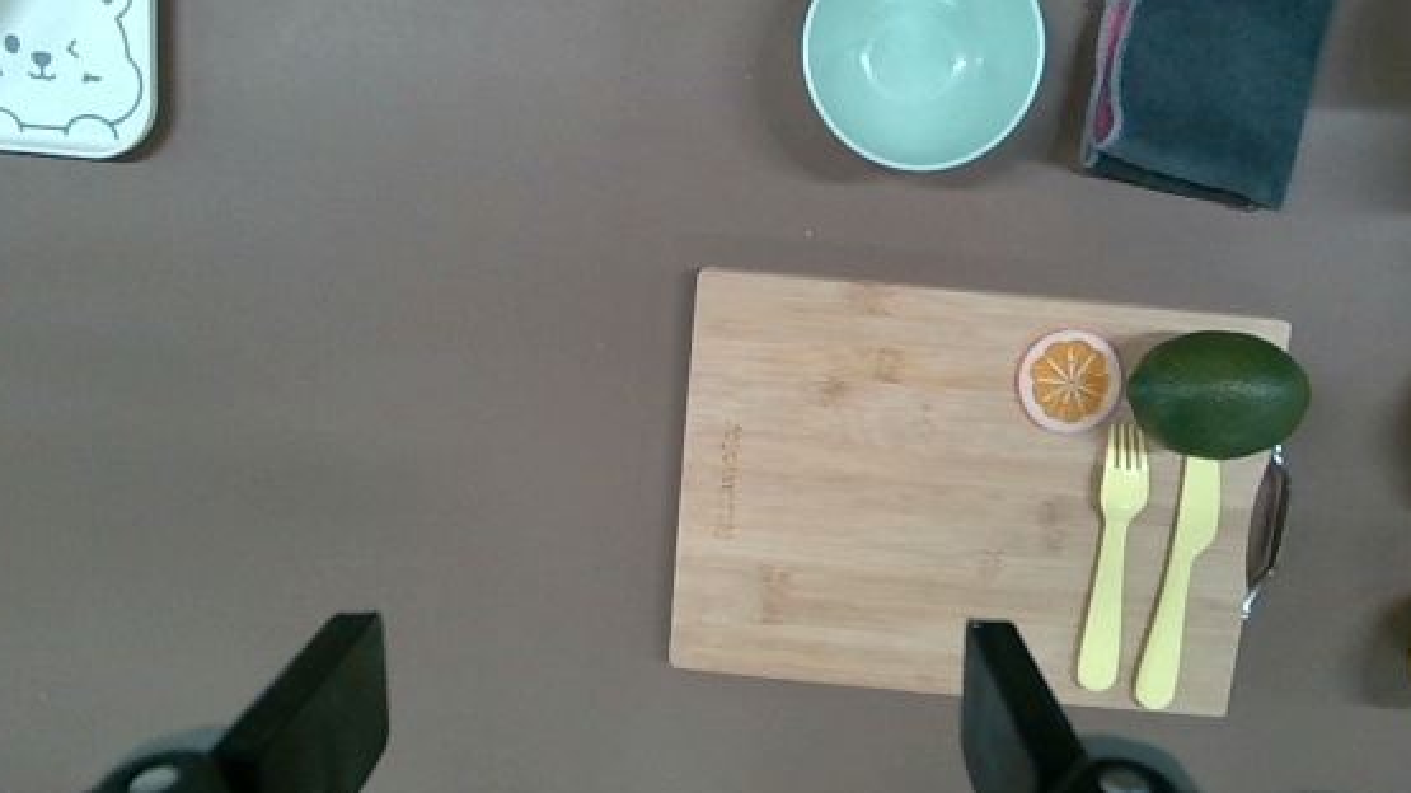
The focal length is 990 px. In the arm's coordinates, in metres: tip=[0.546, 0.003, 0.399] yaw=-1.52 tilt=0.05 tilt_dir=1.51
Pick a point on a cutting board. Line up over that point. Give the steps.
Cutting board: at (875, 496)
Where the gripper would land: (756, 315)
Offset right in the picture ≈ 0.068 m
Offset up in the picture ≈ -0.106 m
Picture right, in the arm's axes = (cos(yaw), sin(yaw)) = (cos(-1.52), sin(-1.52)) = (0.051, -0.999)
Picture up, in the arm's axes = (-sin(yaw), cos(yaw)) = (0.999, 0.051)
Move = offset right · picture right + offset up · picture up = 0.068 · (0.051, -0.999) + (-0.106) · (0.999, 0.051) = (-0.102, -0.073) m
New position = tip + move = (0.546, 0.003) + (-0.102, -0.073) = (0.444, -0.070) m
Length of the move = √((-0.102)² + (-0.073)²) = 0.125 m
Lined up already (within 0.02 m)? 0.125 ≥ 0.02, so no
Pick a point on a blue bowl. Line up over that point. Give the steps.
Blue bowl: at (926, 41)
Where the gripper would land: (756, 315)
Offset right in the picture ≈ 0.093 m
Offset up in the picture ≈ 0.148 m
Picture right, in the arm's axes = (cos(yaw), sin(yaw)) = (cos(-1.52), sin(-1.52)) = (0.051, -0.999)
Picture up, in the arm's axes = (-sin(yaw), cos(yaw)) = (0.999, 0.051)
Move = offset right · picture right + offset up · picture up = 0.093 · (0.051, -0.999) + 0.148 · (0.999, 0.051) = (0.153, -0.085) m
New position = tip + move = (0.546, 0.003) + (0.153, -0.085) = (0.699, -0.082) m
Length of the move = √(0.153² + (-0.085)²) = 0.175 m
Lined up already (within 0.02 m)? 0.175 ≥ 0.02, so no
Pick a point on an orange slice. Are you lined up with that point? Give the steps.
Orange slice: at (1066, 385)
Where the gripper would land: (756, 315)
Offset right in the picture ≈ 0.172 m
Offset up in the picture ≈ -0.039 m
Picture right, in the arm's axes = (cos(yaw), sin(yaw)) = (cos(-1.52), sin(-1.52)) = (0.051, -0.999)
Picture up, in the arm's axes = (-sin(yaw), cos(yaw)) = (0.999, 0.051)
Move = offset right · picture right + offset up · picture up = 0.172 · (0.051, -0.999) + (-0.039) · (0.999, 0.051) = (-0.030, -0.174) m
New position = tip + move = (0.546, 0.003) + (-0.030, -0.174) = (0.516, -0.171) m
Length of the move = √((-0.030)² + (-0.174)²) = 0.177 m
Lined up (within 0.02 m)? 0.177 ≥ 0.02, so no
